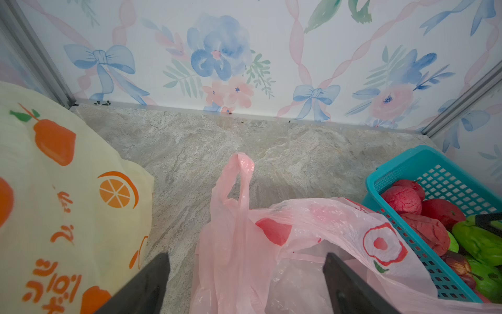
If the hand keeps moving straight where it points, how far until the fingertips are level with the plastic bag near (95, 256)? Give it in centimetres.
roughly 4.1 cm
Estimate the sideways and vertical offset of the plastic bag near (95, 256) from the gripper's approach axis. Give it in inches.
left: 5.4 in, then down: 2.2 in
